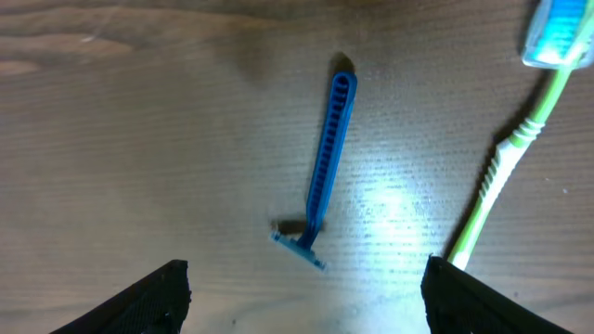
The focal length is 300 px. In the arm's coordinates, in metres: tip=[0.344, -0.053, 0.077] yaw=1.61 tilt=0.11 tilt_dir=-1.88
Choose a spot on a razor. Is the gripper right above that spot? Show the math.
Razor: pixel (327, 159)
Spot straight below the gripper: (313, 170)
Gap right in the image ≈ 0.006 m
Gap up in the image ≈ 0.007 m
Image right, in the arm's axes = (cos(yaw), sin(yaw)) = (cos(1.61), sin(1.61)) = (-0.039, 0.999)
Image up, in the arm's axes = (-sin(yaw), cos(yaw)) = (-0.999, -0.039)
Move = gap right · image right + gap up · image up = 0.006 · (-0.039, 0.999) + 0.007 · (-0.999, -0.039) = (-0.007, 0.006) m
Target = tip + move = (0.344, -0.053) + (-0.007, 0.006) = (0.337, -0.047) m
Length of the move = √((-0.007)² + 0.006²) = 0.009 m
Lined up (within 0.02 m)? 0.009 < 0.02, so yes
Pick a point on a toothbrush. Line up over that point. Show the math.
Toothbrush: pixel (502, 172)
Spot straight below the gripper: (313, 170)
Gap right in the image ≈ 0.097 m
Gap up in the image ≈ 0.005 m
Image right, in the arm's axes = (cos(yaw), sin(yaw)) = (cos(1.61), sin(1.61)) = (-0.039, 0.999)
Image up, in the arm's axes = (-sin(yaw), cos(yaw)) = (-0.999, -0.039)
Move = gap right · image right + gap up · image up = 0.097 · (-0.039, 0.999) + 0.005 · (-0.999, -0.039) = (-0.009, 0.097) m
Target = tip + move = (0.344, -0.053) + (-0.009, 0.097) = (0.335, 0.044) m
Length of the move = √((-0.009)² + 0.097²) = 0.097 m
Lined up to begin with (within 0.02 m)? 0.097 ≥ 0.02, so no
